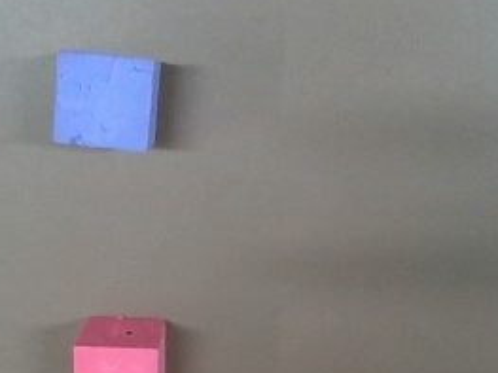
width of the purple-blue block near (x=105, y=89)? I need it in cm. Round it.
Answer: approx. 6 cm
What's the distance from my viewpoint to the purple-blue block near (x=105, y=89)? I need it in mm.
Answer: approx. 467 mm
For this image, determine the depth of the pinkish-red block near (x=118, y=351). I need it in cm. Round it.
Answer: approx. 51 cm
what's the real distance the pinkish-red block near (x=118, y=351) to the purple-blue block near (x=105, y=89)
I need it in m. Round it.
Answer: approx. 0.18 m
